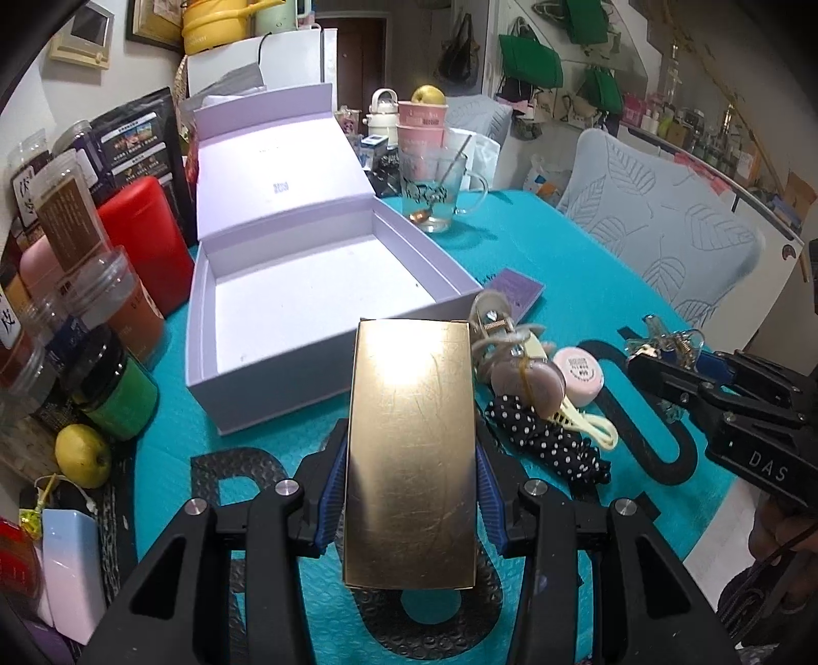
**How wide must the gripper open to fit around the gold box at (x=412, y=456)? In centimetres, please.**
Approx. 4.3 cm.

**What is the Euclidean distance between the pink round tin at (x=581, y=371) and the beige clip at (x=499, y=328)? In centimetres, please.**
Approx. 8.2 cm.

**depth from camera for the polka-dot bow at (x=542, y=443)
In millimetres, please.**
Approx. 186 mm.

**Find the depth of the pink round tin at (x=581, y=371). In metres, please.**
Approx. 0.224 m.

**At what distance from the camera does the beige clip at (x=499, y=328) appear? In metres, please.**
Approx. 0.214 m.

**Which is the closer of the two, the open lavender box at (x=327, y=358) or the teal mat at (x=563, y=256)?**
The open lavender box.

